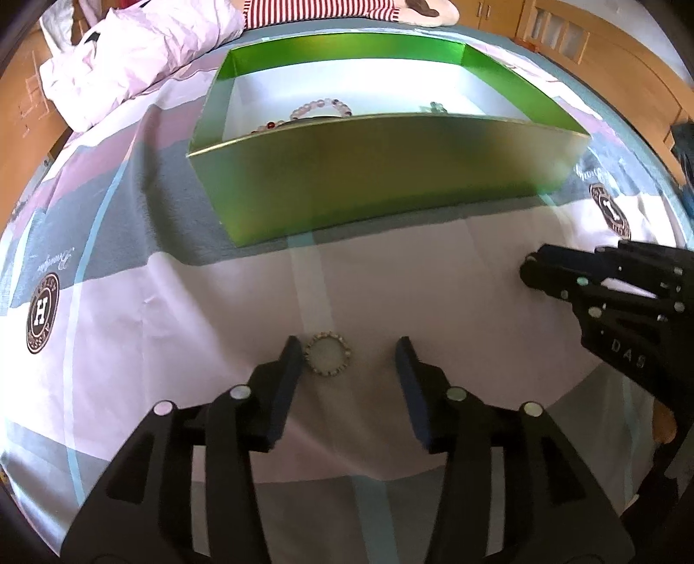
Query: How far into the scene is pixel 520,107, counting from the camera?
(a) 187 mm
(b) 358 mm
(c) 1317 mm
(d) 687 mm
Result: a
Query: How far into the scene is pixel 183,231, counting from the camera?
(a) 338 mm
(b) 157 mm
Result: b
Query: How far into the scene is pixel 297,247, counting from the camera?
(a) 258 mm
(b) 152 mm
Result: b
Query: How far into the scene is pixel 200,415, counting from the camera?
(a) 69 mm
(b) 32 mm
(c) 146 mm
Result: a
Query: How far into the scene is pixel 403,401, counting from the camera?
(a) 114 mm
(b) 195 mm
Result: a
Query: How far into the scene is pixel 417,241, counting from the camera?
(a) 155 mm
(b) 74 mm
Result: a
Query: Please report the distance between the lens and pixel 434,188.
(a) 35 mm
(b) 149 mm
(c) 72 mm
Result: b
